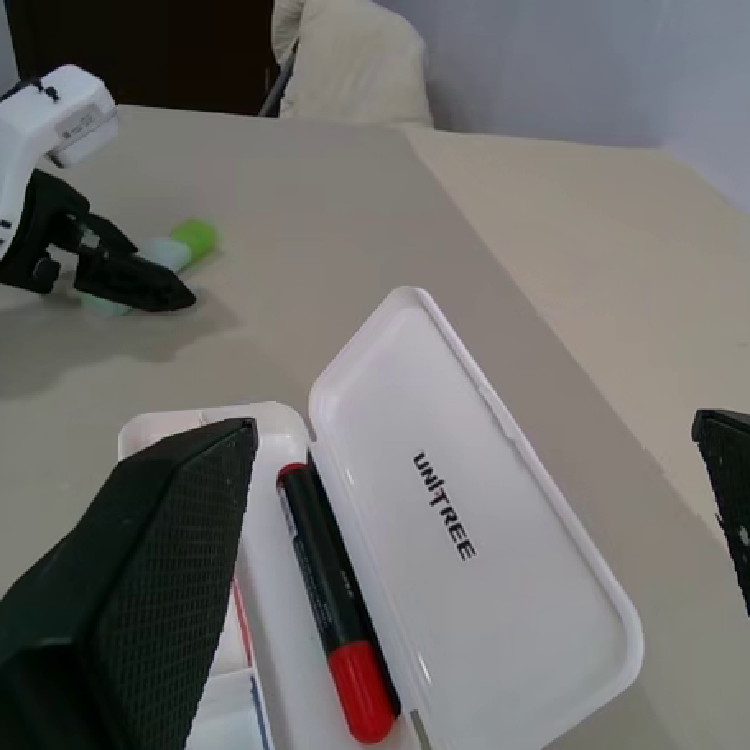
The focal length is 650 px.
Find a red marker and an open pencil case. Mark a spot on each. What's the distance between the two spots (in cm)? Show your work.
Red marker: pixel (334, 601), depth ≈ 25.6 cm
Open pencil case: pixel (467, 541), depth ≈ 24.4 cm
Offset across the image ≈ 5.8 cm
Depth offset = 25.6 - 24.4 = 1.2 cm
Straight-line distance = √(offset across the image² + depth offset²) = √(5.8² + 1.2²) = 5.9 cm
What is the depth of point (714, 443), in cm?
9.6
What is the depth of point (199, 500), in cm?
7.7
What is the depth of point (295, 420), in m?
0.328
